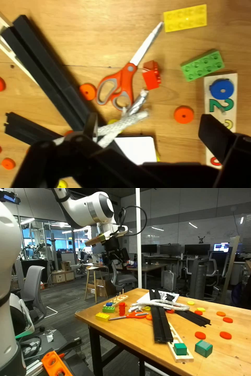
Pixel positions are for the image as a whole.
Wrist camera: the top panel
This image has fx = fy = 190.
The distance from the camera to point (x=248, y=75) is 35.9 centimeters.
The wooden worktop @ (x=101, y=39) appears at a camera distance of 36.5 centimeters.
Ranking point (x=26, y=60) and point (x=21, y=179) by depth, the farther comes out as point (x=26, y=60).
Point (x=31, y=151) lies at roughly 9.9 centimeters from the camera.
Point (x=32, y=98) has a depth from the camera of 44.6 centimeters.
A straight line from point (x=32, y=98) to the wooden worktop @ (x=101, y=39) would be 22.6 centimeters long.
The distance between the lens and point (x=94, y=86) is 40.7 centimeters.
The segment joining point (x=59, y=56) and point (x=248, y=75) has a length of 36.0 centimeters.
